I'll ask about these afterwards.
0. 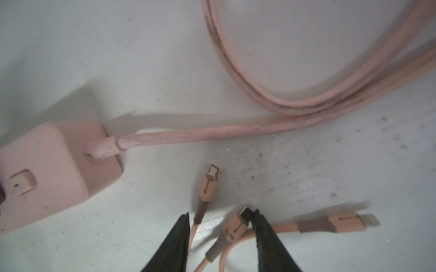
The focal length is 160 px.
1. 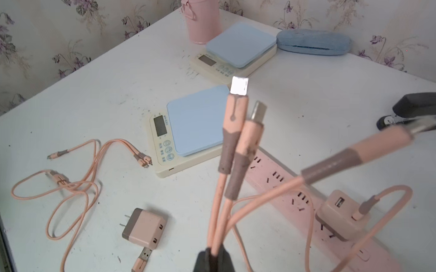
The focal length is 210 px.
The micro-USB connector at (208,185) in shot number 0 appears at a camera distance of ten centimetres.
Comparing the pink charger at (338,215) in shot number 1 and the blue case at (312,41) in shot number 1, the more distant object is the blue case.
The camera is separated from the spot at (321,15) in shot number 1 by fifty-two centimetres.
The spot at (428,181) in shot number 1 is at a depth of thirty-one centimetres.
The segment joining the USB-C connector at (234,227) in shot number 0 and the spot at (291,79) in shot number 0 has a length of nine centimetres.
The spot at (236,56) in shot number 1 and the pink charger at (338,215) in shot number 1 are thirty-six centimetres apart.
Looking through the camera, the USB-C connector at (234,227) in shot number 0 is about ten centimetres away.
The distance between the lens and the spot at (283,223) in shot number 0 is ten centimetres.
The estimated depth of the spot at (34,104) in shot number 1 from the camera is fifty-one centimetres.
